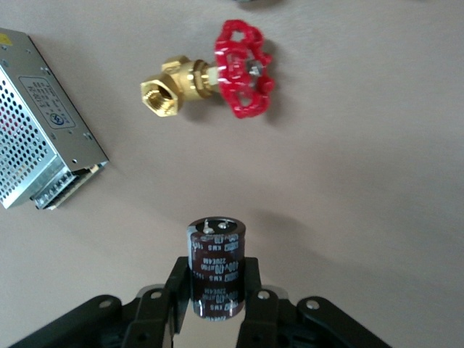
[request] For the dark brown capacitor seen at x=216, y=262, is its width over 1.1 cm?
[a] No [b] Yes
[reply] [b]
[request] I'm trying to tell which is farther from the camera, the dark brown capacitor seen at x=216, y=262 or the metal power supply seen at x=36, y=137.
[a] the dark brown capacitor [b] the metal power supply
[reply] [b]
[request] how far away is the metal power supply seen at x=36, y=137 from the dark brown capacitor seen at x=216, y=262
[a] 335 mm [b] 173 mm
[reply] [b]
